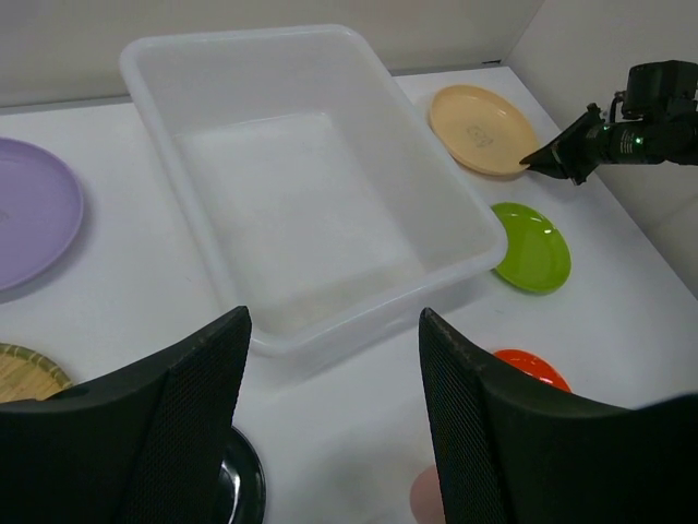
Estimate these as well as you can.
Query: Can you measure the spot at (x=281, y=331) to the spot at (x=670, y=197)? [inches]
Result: 26.7 in.
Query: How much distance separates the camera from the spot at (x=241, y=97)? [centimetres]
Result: 57.4 cm.
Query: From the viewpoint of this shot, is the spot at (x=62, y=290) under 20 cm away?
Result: No.
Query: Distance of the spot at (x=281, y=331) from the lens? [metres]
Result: 0.477 m.
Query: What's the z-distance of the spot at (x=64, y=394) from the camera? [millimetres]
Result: 78 mm.
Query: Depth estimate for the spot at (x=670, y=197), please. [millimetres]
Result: 705 mm.
